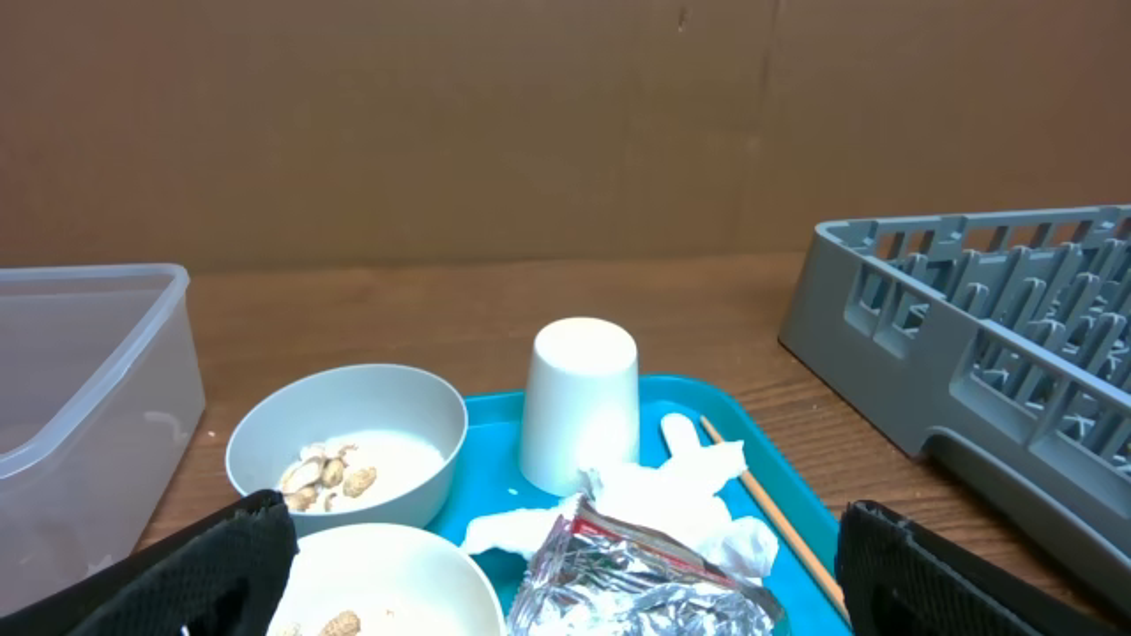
**The small white bowl near (382, 571) should sit in the middle of the final image. Trimming is not allowed, only adding canvas: which side, left or right?**
Left.

**Turning the photo upside down by flipping it top to bottom, on which side would the small white bowl near (382, 571) appear, right or left?**
Left.

